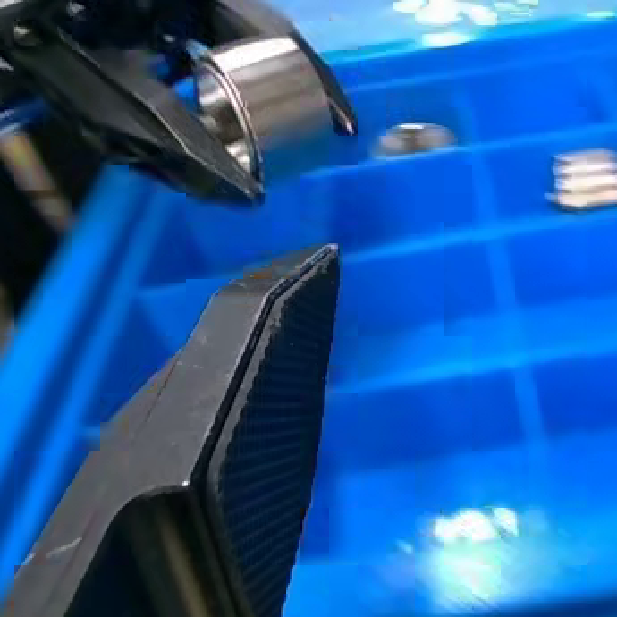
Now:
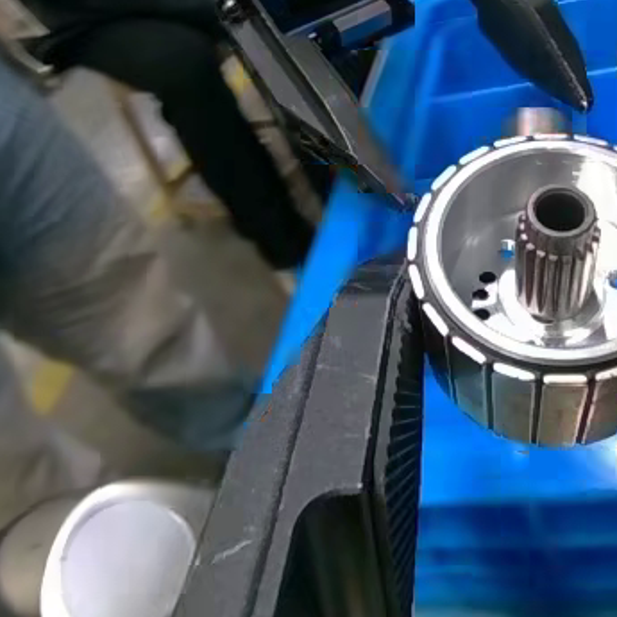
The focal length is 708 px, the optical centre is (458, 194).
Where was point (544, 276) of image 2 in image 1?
moved
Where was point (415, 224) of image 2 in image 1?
moved
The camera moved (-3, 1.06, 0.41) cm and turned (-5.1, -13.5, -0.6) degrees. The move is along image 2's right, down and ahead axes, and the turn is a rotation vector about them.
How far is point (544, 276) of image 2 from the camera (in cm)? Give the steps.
In image 1: it moved, so can't triangulate
Depth ≈ 7.9 cm
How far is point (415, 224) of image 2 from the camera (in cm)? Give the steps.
In image 1: it moved, so can't triangulate
Depth ≈ 8.8 cm
